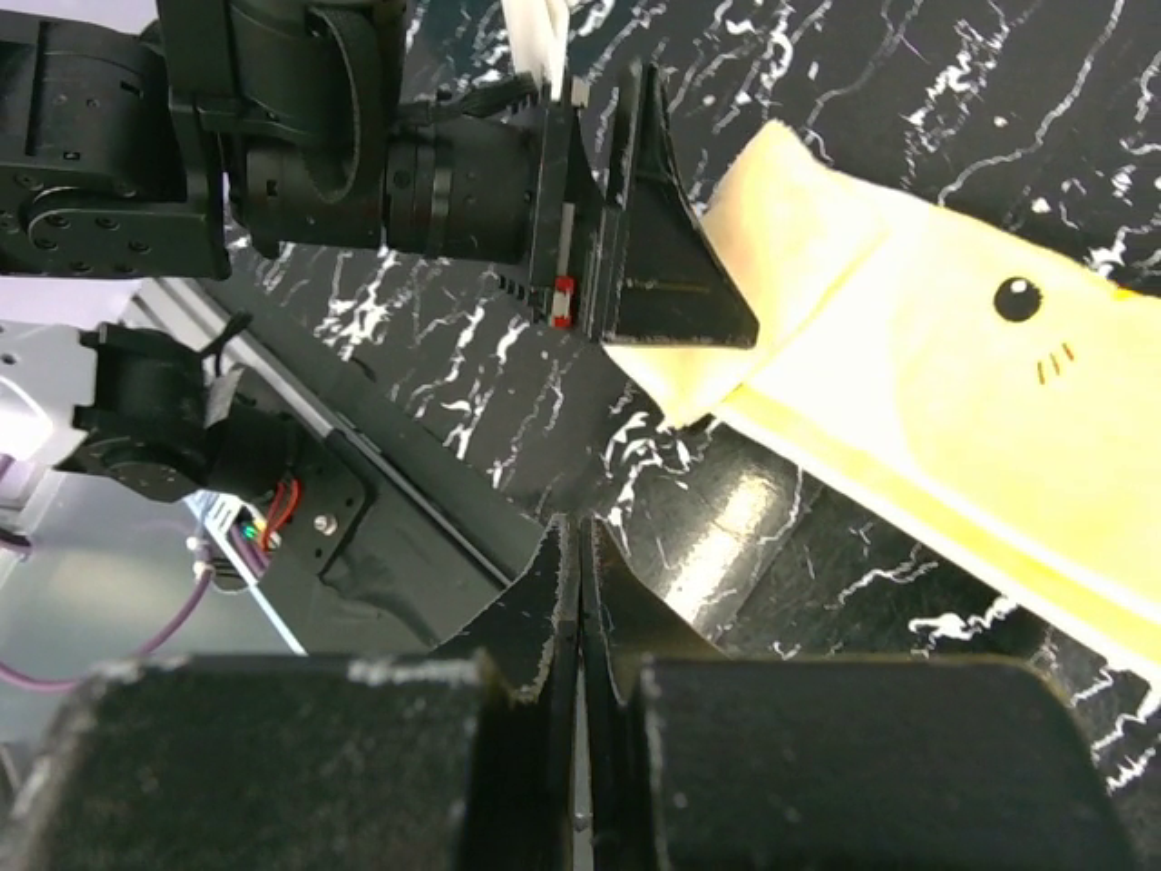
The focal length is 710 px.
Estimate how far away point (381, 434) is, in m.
0.479
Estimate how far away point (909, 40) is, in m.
0.360
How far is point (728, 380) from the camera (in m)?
0.342
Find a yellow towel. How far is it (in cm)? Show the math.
Position in the image: (946, 371)
Edge pixels: (882, 513), (1028, 246)
Apparent size = √((1028 − 882)² + (513 − 246)²) = 304 px
Physical size ≈ 12.9 cm
Depth = focal length × physical size / apparent size = 710 × 12.9 / 304 = 30.1 cm
